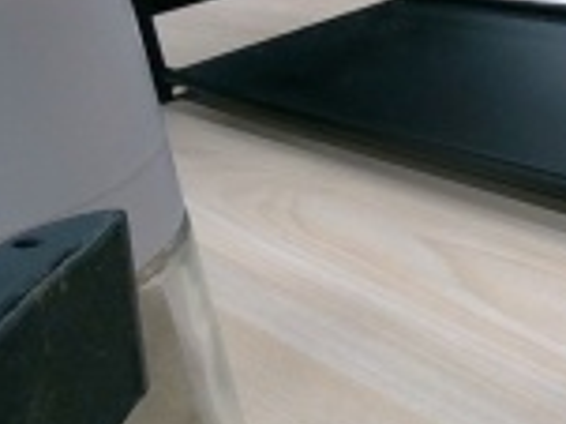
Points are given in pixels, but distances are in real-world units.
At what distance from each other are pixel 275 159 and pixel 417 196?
0.08 m

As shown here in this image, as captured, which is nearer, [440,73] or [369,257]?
[369,257]

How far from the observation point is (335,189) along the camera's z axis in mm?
320

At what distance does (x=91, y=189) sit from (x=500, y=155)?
20.8cm

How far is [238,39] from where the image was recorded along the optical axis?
0.54 metres

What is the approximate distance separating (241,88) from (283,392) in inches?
9.45

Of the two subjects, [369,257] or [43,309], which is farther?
[369,257]

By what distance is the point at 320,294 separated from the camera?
25.5 centimetres

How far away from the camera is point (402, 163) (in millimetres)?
330

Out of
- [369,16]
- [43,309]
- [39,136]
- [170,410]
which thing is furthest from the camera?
[369,16]

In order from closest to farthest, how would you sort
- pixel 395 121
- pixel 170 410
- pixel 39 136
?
1. pixel 39 136
2. pixel 170 410
3. pixel 395 121

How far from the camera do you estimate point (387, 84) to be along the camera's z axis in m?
0.40

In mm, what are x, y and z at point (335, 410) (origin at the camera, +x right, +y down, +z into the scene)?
(14, 50, 207)

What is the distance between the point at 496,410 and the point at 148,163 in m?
0.11

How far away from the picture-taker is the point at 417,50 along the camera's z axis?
1.474 feet

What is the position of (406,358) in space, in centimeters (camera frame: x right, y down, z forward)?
(3.4, 3.9, 21.9)

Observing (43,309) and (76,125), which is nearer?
(43,309)

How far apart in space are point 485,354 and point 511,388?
0.049ft

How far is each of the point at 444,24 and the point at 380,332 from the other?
1.004 ft

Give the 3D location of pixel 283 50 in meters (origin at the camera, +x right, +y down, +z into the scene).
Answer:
(0.002, -0.095, 0.485)

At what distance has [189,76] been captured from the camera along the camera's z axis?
0.46m

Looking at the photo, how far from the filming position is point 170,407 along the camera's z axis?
0.452 feet

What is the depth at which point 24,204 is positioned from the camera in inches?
4.47
